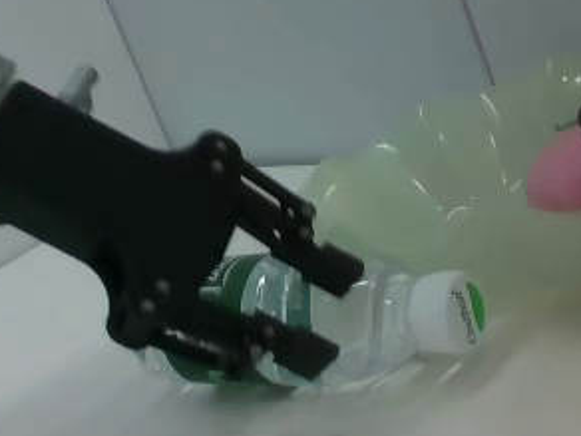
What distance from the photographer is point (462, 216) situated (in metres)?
0.645

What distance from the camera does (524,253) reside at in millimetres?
506

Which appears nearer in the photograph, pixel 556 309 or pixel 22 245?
pixel 556 309

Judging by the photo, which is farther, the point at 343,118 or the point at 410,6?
the point at 343,118

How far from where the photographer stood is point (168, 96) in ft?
3.274

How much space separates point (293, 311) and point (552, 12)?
263 mm

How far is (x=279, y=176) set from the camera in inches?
35.27

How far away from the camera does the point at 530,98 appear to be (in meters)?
0.656

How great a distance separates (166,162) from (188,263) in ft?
0.117

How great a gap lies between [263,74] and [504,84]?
0.830 ft

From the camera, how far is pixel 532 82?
65.9 centimetres

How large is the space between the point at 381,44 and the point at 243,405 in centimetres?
29.6

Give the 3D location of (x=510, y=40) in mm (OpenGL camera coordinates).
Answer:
(124, 100, -685)

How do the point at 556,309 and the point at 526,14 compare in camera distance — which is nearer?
the point at 556,309

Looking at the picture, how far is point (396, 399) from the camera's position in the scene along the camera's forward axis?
1.668 feet

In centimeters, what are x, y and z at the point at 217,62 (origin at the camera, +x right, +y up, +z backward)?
(-5.5, 11.9, -91.5)

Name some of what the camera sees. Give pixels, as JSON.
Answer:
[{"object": "clear bottle", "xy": [381, 317]}]

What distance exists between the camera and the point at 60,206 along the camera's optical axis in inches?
15.61
